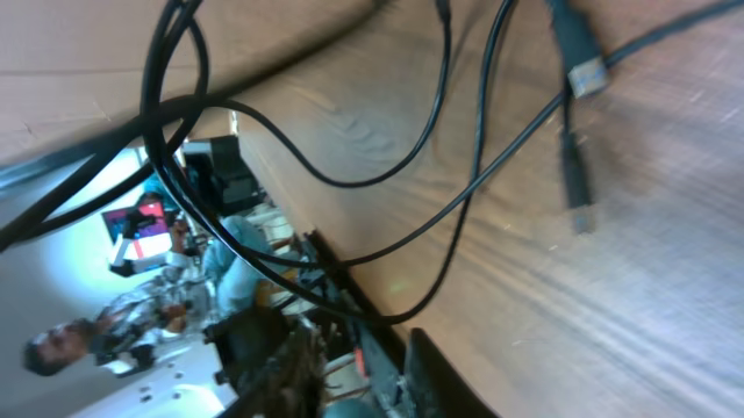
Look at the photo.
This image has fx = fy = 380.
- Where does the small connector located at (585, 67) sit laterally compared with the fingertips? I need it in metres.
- Probably 0.101 metres to the right.
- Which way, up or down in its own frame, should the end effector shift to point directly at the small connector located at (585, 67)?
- It's up.
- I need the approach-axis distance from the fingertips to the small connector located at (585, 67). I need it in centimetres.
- 11.6 centimetres in the pointing direction.
